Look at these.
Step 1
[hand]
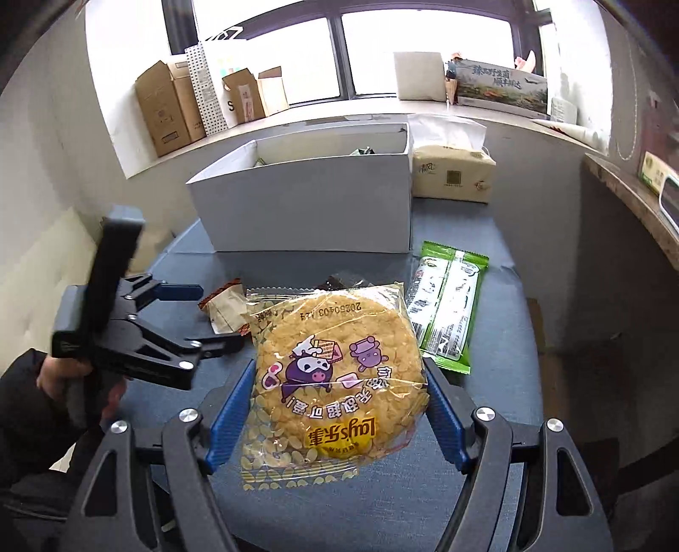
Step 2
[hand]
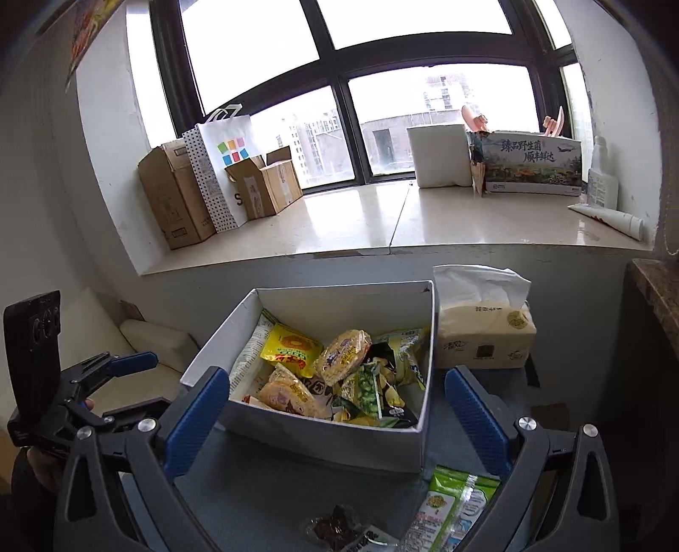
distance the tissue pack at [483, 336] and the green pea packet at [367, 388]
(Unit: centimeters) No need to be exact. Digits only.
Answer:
16
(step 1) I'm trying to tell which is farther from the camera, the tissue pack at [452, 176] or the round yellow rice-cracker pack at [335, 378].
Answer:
tissue pack
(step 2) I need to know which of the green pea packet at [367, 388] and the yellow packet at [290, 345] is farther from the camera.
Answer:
yellow packet
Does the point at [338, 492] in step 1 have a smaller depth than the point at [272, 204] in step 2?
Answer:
Yes.
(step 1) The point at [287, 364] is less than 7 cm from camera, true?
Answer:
No.
